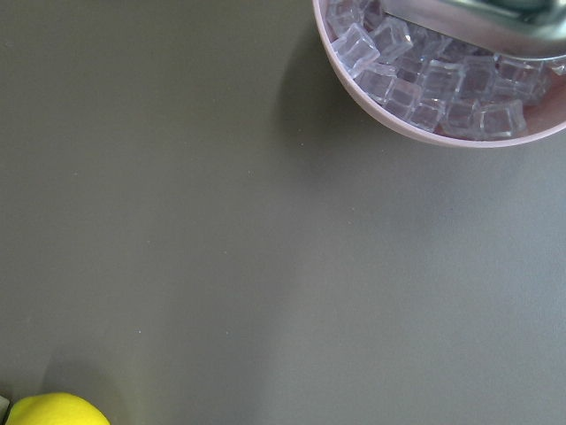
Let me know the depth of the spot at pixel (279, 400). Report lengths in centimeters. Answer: 32.5 centimeters
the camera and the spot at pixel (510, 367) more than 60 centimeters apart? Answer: nope
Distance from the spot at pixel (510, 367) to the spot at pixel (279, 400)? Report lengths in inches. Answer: 7.2 inches
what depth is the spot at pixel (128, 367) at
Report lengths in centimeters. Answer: 32.9 centimeters
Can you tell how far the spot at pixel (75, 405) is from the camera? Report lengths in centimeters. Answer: 30.0 centimeters
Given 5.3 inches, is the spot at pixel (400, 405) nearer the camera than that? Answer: nope
